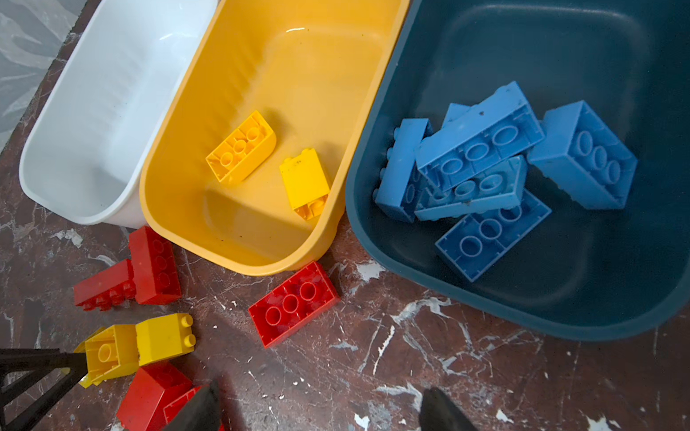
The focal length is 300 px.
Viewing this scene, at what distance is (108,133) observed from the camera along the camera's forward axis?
0.334 metres

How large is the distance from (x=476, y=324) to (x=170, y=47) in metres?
0.423

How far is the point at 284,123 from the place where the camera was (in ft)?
0.943

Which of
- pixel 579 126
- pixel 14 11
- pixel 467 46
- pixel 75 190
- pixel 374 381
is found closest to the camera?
pixel 579 126

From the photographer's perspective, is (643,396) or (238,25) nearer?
(643,396)

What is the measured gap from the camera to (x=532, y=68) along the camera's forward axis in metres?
0.251

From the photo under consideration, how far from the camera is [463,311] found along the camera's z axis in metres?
0.216

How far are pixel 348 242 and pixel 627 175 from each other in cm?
17.9

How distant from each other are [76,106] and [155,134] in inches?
6.19

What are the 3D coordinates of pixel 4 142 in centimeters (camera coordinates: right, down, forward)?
(-55.1, -11.2, 43.7)

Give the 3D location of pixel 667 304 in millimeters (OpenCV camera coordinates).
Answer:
(136, 36, 142)

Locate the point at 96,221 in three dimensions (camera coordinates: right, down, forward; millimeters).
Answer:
(-203, 5, 226)

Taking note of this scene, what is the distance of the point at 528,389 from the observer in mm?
197

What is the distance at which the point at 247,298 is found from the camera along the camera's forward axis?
0.821 ft

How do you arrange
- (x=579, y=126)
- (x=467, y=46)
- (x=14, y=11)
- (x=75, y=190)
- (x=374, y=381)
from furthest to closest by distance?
(x=14, y=11) → (x=75, y=190) → (x=467, y=46) → (x=374, y=381) → (x=579, y=126)

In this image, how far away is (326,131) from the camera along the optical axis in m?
0.275

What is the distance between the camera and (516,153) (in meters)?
0.193

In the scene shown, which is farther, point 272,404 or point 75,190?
point 75,190

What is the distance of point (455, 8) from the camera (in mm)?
264

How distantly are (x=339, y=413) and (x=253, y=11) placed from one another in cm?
33.2

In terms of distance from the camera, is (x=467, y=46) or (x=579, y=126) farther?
(x=467, y=46)

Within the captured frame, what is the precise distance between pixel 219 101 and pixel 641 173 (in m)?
0.315

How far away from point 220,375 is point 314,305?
0.101 meters
